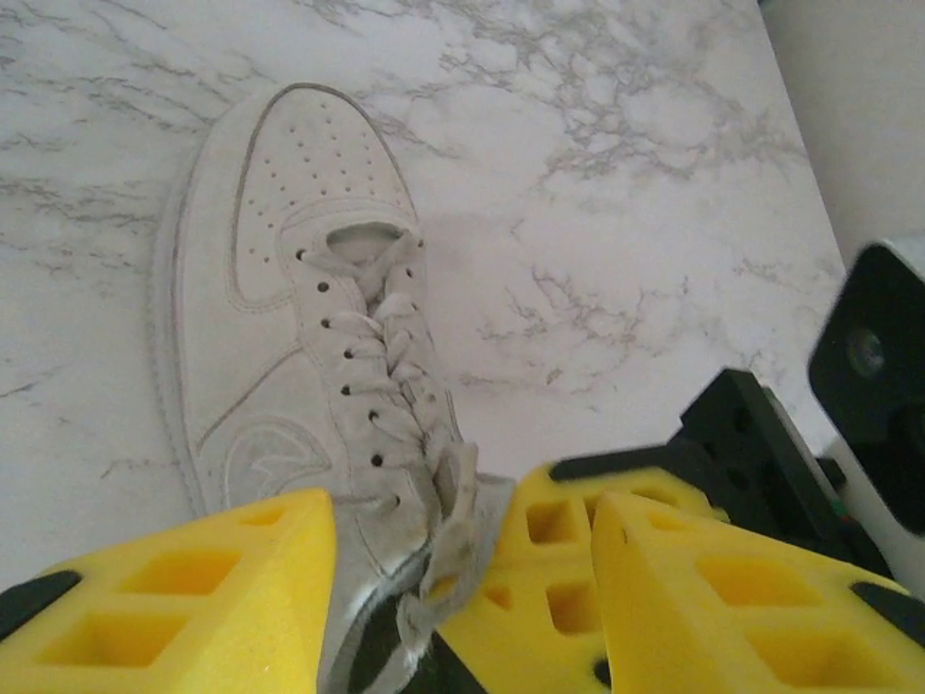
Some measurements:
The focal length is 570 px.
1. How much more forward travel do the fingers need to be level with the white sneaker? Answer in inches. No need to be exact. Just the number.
3
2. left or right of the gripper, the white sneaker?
left
